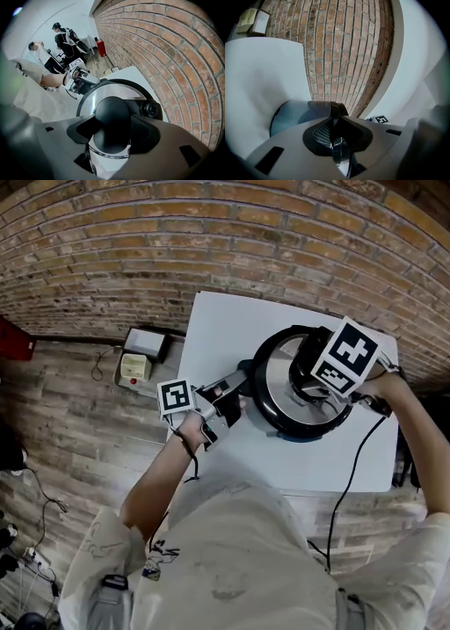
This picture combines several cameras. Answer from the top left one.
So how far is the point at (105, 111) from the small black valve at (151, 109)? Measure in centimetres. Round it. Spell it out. Ten centimetres.
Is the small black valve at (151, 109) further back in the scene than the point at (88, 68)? No.
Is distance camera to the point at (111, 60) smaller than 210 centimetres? Yes.
